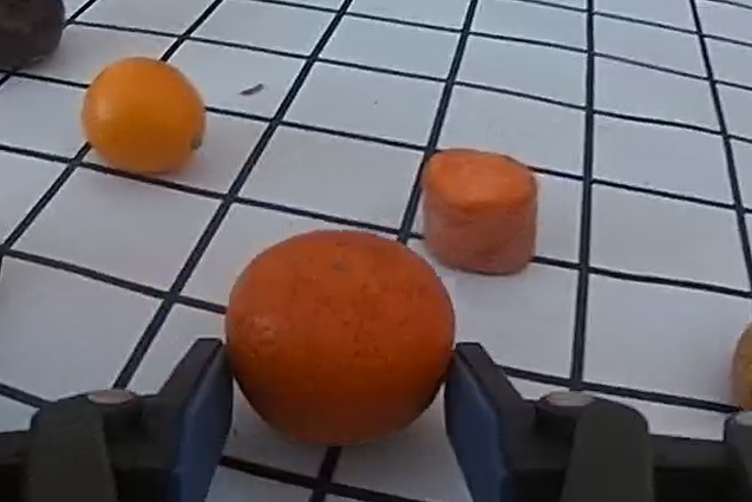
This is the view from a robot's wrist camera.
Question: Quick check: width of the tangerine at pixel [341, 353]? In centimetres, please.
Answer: around 3.7 centimetres

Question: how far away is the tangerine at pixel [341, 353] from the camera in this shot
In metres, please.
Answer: around 0.133 metres

